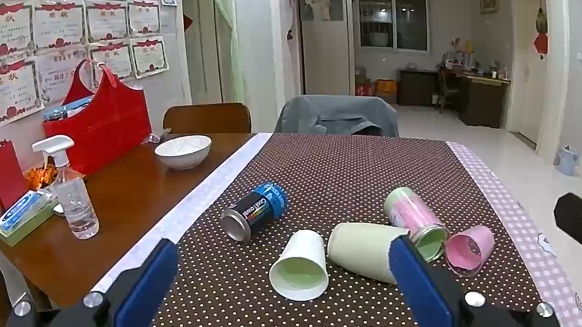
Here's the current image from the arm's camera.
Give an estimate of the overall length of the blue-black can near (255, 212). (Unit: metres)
Approximately 0.128 m.

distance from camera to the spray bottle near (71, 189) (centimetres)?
Approximately 44.2 cm.

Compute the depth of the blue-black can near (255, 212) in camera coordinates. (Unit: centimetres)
Approximately 45.0 cm.

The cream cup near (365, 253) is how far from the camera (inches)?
Approximately 13.4 in.

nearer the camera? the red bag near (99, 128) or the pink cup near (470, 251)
The pink cup.

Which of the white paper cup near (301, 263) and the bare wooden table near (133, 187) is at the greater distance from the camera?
The bare wooden table.

